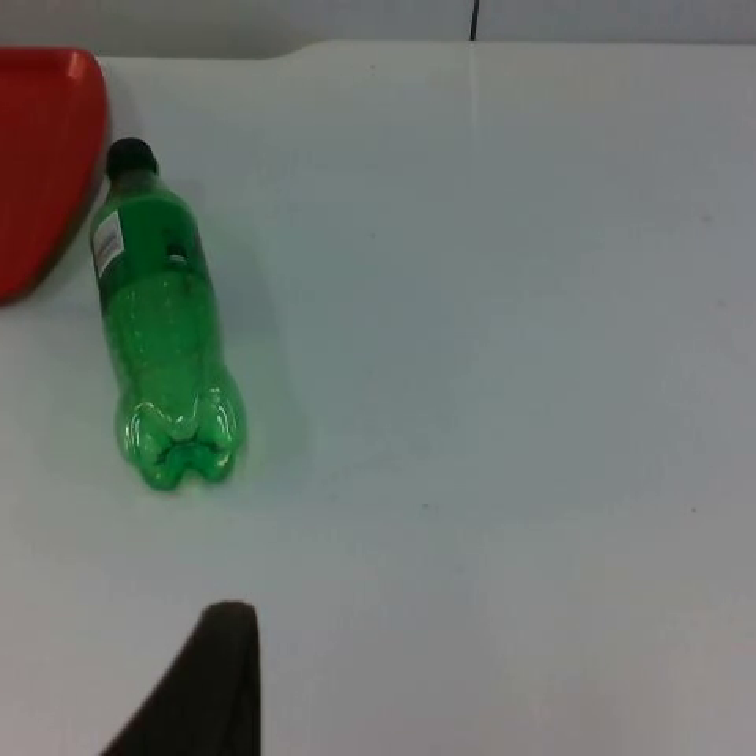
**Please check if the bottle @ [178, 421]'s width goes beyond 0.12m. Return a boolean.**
False

